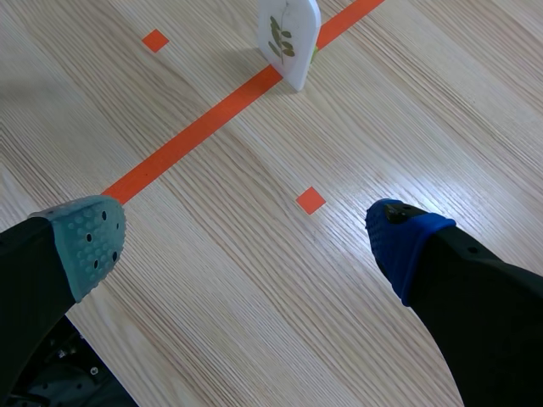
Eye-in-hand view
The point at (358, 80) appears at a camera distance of 33.3 centimetres.
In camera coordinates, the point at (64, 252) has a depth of 8.9 centimetres.
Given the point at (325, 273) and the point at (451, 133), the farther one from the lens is the point at (451, 133).
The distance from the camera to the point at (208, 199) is 29.0 centimetres.
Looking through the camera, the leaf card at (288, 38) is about 27.8 centimetres away.
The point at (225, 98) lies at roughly 31.5 centimetres from the camera.
